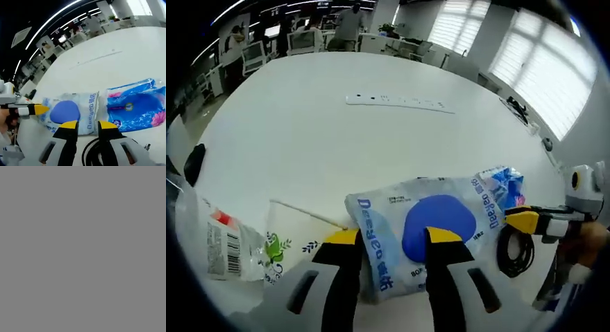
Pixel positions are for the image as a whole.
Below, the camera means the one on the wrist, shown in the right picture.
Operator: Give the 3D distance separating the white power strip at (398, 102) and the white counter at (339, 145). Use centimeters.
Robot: 19.2 centimeters.
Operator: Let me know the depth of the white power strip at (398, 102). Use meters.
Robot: 0.324 meters.
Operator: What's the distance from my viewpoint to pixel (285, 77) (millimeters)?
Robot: 307 millimeters.
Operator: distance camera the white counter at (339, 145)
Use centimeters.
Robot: 20.5 centimeters.
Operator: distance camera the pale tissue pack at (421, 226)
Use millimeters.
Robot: 151 millimeters.
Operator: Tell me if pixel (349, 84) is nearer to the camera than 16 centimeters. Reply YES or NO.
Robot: NO.
